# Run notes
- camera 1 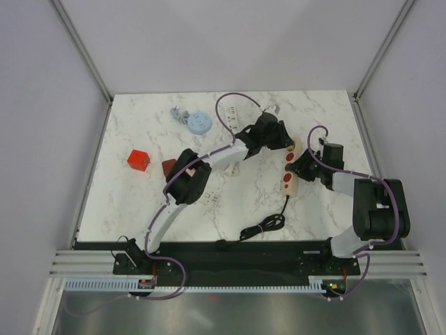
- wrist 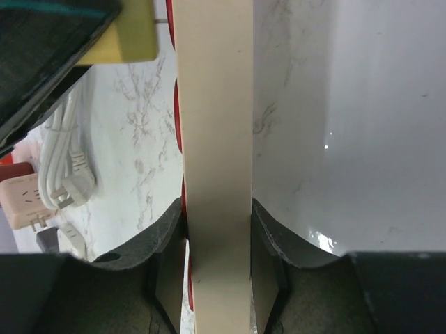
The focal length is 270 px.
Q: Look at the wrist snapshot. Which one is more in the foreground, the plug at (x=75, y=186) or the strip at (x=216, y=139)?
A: The strip.
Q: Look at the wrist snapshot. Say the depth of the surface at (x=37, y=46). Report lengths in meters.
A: The surface at (x=37, y=46) sits about 0.087 meters away.
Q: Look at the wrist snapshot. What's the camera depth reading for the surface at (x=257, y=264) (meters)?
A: Estimated at 0.105 meters.
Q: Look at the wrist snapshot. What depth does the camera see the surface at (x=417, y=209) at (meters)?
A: I'd estimate 0.109 meters.
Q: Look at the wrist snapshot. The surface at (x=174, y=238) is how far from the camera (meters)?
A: 0.098 meters.
